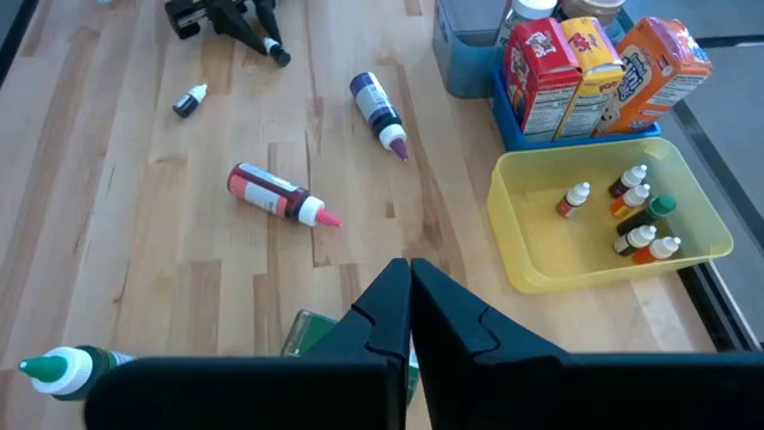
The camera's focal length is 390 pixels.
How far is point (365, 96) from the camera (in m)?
0.44
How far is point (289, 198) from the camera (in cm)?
37.0
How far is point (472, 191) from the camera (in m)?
0.42
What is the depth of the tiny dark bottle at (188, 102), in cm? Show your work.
True size ≈ 5.1 cm
Edge pixels: (177, 114), (207, 84)
Apparent size = √((207 - 177)² + (114 - 84)²) = 42 px
Distance from the camera = focal length · true size / apparent size = 390 · 5.1 / 42 = 47.4 cm
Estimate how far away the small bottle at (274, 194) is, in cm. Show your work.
True size ≈ 11.9 cm
Edge pixels: (229, 174), (340, 224)
Apparent size = √((340 - 229)² + (224 - 174)²) = 122 px
Distance from the camera = focal length · true size / apparent size = 390 · 11.9 / 122 = 38.0 cm
